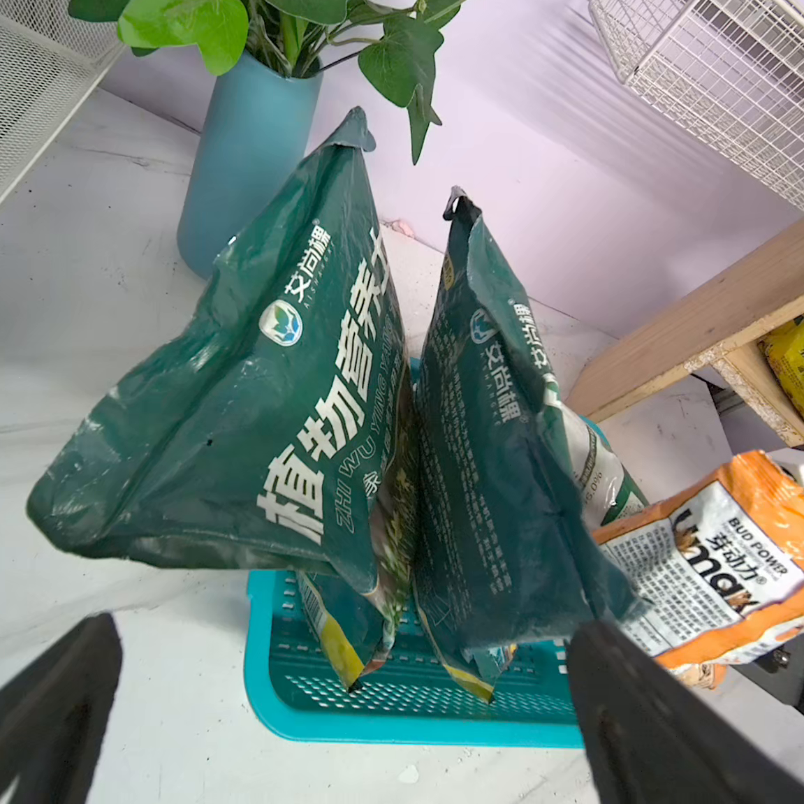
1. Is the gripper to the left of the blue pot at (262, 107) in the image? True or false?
False.
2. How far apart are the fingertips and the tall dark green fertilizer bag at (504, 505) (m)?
0.072 metres.
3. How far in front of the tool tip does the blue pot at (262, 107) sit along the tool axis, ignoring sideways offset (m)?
0.329 metres.
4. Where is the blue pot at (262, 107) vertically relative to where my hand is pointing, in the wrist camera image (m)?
Up by 0.099 metres.
